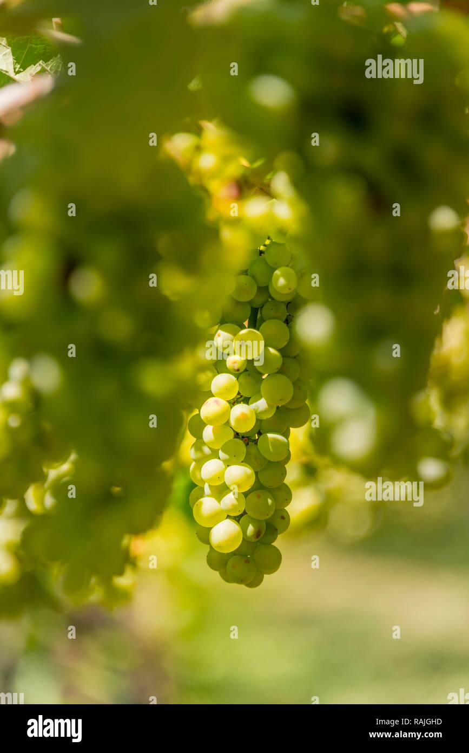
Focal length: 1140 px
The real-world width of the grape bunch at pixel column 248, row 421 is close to 5.0 centimetres.
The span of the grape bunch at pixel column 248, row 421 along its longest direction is 16.0 centimetres.
